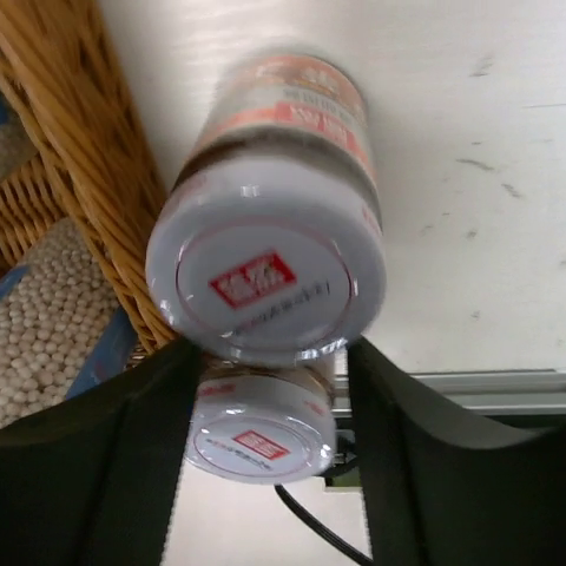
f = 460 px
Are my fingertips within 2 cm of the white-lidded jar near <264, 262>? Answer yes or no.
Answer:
No.
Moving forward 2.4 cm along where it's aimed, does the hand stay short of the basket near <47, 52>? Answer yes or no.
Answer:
Yes.
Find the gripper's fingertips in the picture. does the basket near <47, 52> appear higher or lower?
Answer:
Higher.
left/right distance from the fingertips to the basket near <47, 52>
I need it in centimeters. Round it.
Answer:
6 cm to the left.
